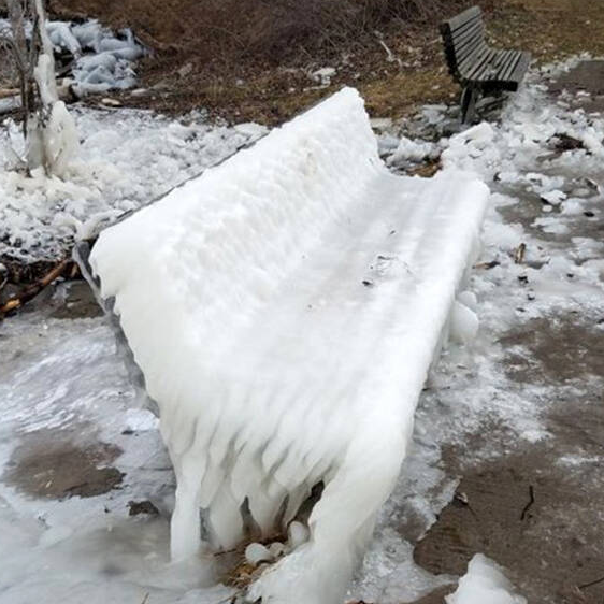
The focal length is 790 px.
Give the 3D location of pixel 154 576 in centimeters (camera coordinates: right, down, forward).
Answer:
(-48, 89, 261)

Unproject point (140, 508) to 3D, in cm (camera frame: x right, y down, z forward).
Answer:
(-61, 78, 301)

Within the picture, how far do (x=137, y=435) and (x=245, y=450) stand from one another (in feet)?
3.88

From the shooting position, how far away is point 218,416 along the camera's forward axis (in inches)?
95.5

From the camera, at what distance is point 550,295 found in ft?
14.2

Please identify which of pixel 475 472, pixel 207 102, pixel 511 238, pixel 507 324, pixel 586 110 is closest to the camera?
pixel 475 472

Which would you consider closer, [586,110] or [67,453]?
[67,453]

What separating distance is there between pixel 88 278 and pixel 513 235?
3192mm

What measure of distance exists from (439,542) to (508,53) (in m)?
7.15

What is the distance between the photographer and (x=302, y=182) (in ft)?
12.0

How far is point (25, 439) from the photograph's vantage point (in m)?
3.61

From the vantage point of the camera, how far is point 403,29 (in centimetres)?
1146

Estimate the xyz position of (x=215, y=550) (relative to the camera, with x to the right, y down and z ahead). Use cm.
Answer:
(-29, 82, 264)

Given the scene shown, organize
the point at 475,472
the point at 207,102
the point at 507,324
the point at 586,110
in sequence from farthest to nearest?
the point at 207,102, the point at 586,110, the point at 507,324, the point at 475,472

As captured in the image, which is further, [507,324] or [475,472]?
[507,324]

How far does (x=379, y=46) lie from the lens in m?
11.0

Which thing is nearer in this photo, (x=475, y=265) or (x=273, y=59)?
(x=475, y=265)

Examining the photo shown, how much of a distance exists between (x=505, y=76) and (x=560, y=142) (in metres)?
0.95

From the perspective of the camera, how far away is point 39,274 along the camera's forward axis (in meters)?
5.33

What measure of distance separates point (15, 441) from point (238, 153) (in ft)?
5.34

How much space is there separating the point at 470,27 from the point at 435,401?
5.81 metres

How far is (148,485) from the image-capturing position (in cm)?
315

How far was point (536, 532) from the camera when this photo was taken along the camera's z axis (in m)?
2.66
